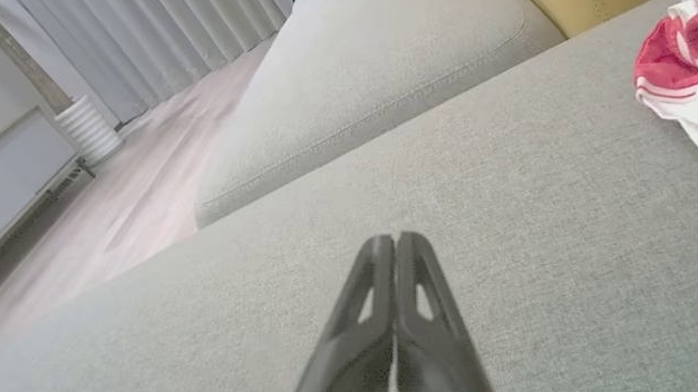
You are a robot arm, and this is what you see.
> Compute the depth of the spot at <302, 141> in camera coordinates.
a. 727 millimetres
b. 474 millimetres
a. 727 millimetres
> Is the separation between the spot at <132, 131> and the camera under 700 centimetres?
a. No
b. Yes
b. Yes
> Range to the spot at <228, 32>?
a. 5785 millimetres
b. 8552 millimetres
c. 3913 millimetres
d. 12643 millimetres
c. 3913 millimetres
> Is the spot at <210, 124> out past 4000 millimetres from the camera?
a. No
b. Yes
a. No
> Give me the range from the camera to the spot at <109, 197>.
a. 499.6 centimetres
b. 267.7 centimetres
b. 267.7 centimetres
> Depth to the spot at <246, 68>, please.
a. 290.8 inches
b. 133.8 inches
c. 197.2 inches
b. 133.8 inches
